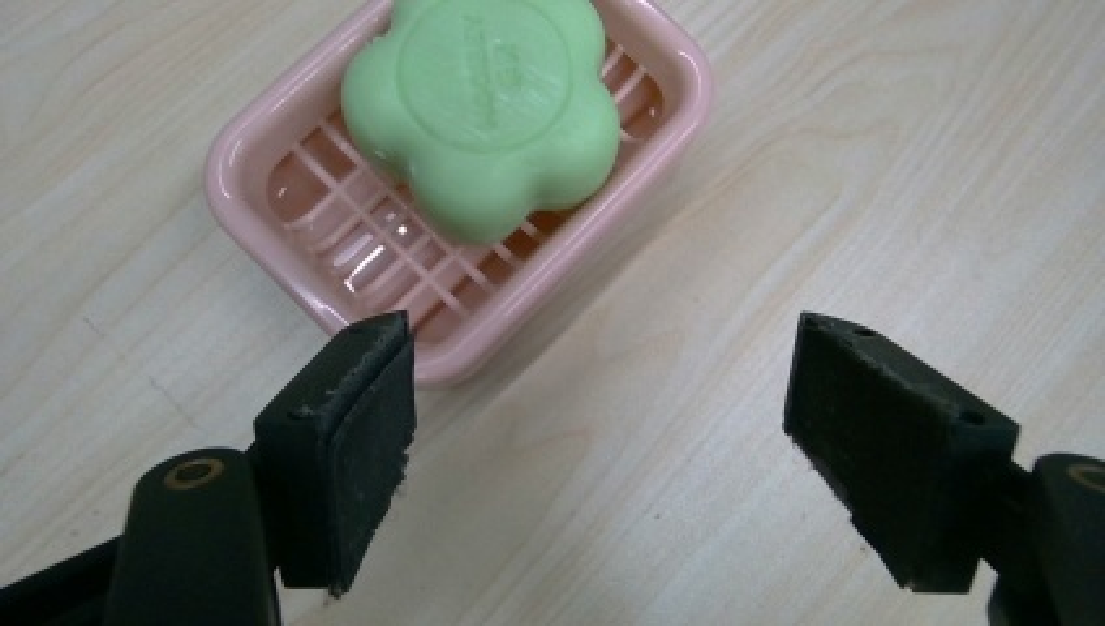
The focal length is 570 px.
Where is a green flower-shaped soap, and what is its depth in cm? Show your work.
Position in the image: (480, 110)
Endpoints: (347, 123), (618, 123)
Size in pixels = 618 - 347 = 271 px
Physical size ≈ 6.3 cm
Distance from the camera = focal length · physical size / size in pixels = 570 · 6.3 / 271 = 13.3 cm
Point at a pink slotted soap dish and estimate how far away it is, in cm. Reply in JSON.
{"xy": [324, 277], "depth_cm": 13.8}
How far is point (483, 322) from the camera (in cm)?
13.9
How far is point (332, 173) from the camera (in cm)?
15.5
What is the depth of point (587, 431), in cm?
16.9
